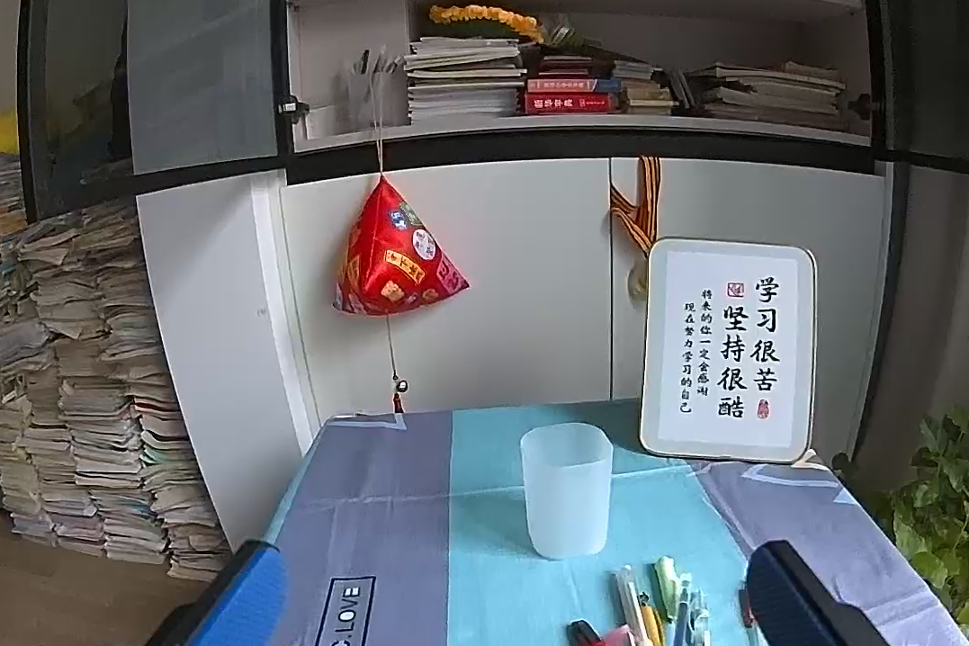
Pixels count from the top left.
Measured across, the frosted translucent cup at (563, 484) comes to 2.7 in.
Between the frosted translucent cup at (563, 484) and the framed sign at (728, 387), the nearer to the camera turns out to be the frosted translucent cup.
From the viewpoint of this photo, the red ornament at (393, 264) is 27.5 in away.
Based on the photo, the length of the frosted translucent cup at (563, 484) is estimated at 4.4 in.
